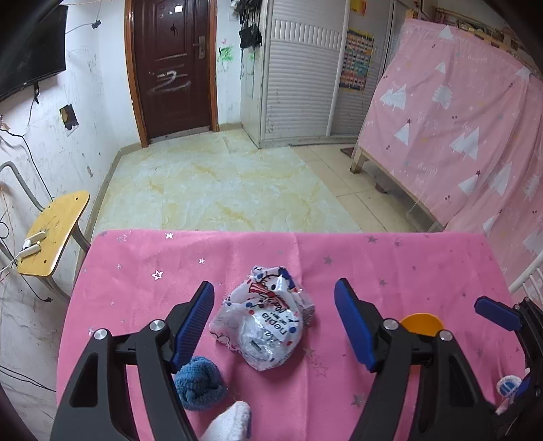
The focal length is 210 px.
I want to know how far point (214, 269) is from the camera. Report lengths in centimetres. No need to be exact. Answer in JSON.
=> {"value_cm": 17}
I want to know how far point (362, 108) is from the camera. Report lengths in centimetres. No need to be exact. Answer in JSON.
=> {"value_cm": 184}
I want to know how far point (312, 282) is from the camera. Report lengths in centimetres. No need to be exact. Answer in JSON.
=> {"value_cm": 17}
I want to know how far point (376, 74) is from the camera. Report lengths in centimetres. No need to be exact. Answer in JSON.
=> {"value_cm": 154}
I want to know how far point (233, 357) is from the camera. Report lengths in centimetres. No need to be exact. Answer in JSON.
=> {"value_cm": 12}
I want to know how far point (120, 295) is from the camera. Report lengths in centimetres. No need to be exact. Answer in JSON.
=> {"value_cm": 14}
